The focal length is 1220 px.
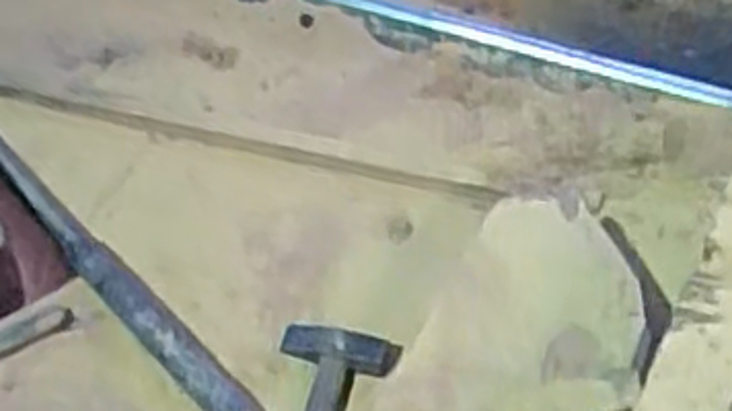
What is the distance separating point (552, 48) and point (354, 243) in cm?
46.7

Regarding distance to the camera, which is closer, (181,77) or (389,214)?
(389,214)

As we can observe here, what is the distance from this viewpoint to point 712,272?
4.053ft

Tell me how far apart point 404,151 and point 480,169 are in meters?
0.124

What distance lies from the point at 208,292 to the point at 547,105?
0.600 metres

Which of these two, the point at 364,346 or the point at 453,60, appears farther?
the point at 453,60

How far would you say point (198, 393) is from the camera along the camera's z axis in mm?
1513

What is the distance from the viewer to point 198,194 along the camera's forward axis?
175.0cm

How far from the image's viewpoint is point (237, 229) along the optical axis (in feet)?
5.635

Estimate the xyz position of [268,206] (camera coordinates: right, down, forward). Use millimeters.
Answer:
(-140, 2, 1740)

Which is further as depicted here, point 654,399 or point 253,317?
point 253,317

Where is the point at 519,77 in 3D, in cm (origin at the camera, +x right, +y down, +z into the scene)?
(23.5, -19.7, 187.6)

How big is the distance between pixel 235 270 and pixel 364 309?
19.7 cm

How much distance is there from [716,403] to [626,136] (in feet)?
2.450

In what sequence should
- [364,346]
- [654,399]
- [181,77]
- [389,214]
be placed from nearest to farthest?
[654,399], [364,346], [389,214], [181,77]

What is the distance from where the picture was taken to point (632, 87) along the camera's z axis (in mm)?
1856

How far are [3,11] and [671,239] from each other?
1173 millimetres

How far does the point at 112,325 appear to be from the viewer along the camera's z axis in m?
1.606

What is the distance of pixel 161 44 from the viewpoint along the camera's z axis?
197.5 centimetres

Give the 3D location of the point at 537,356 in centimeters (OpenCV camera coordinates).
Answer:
(19.8, 17.4, 140.3)

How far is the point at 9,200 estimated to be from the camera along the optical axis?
67.63 inches

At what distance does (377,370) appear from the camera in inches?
60.35

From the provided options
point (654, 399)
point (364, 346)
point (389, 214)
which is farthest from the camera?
point (389, 214)
